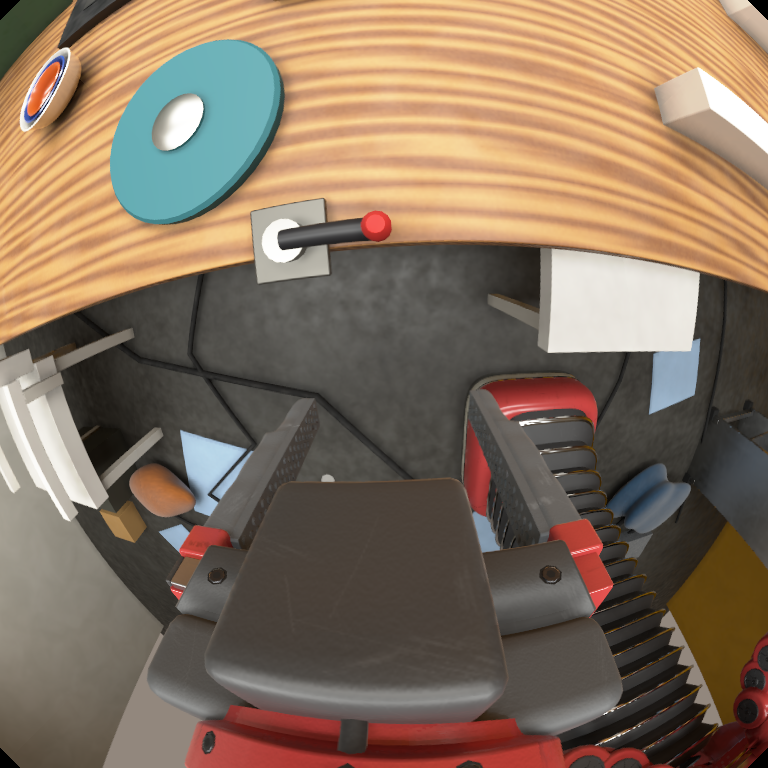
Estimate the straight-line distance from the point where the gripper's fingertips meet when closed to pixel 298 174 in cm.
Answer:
20.2

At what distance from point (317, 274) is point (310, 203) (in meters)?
0.058

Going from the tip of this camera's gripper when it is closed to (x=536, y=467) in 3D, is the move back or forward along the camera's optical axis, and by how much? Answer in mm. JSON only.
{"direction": "back", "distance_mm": 73}

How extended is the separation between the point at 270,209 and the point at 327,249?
0.060 meters

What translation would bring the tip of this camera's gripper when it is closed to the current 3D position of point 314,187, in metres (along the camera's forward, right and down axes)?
(0.049, -0.060, -0.170)

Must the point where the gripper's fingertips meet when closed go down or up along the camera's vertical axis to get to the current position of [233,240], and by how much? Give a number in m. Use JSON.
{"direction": "up", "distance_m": 0.136}

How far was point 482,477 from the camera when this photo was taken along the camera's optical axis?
970 millimetres

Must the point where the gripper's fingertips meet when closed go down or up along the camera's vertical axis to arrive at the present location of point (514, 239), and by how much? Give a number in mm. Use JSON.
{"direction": "up", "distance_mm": 131}

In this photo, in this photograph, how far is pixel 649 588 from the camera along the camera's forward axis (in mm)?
1770

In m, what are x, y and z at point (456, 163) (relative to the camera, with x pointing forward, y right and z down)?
(0.206, 0.057, -0.174)

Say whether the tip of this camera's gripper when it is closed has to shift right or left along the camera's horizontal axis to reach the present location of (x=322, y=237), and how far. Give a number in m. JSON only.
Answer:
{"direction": "left", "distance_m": 0.047}

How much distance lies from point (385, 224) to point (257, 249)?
11.5 centimetres

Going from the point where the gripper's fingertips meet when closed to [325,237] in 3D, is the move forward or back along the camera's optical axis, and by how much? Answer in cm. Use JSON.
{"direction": "forward", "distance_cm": 3.4}

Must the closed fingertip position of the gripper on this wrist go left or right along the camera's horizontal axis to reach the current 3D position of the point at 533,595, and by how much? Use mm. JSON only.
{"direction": "right", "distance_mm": 23}

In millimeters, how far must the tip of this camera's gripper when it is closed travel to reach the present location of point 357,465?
1126

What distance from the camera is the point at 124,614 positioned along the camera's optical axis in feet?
6.069

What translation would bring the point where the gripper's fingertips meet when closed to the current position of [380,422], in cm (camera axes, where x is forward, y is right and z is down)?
(100.0, -1.7, 12.9)

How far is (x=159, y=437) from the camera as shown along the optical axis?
1214 mm

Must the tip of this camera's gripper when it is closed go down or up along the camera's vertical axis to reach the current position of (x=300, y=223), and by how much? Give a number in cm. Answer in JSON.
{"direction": "up", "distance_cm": 13.8}

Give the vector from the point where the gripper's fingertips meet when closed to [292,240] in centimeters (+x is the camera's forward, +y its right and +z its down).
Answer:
(3.6, -7.0, -11.5)
